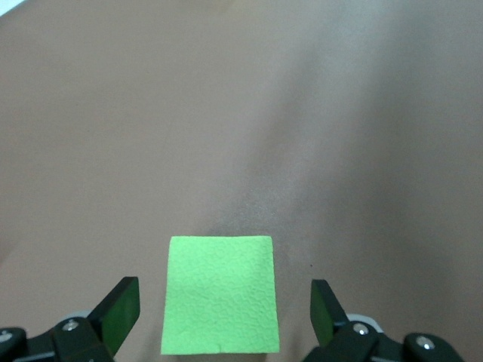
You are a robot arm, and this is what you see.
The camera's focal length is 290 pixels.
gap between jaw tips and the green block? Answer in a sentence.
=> I'd put it at 10 mm.
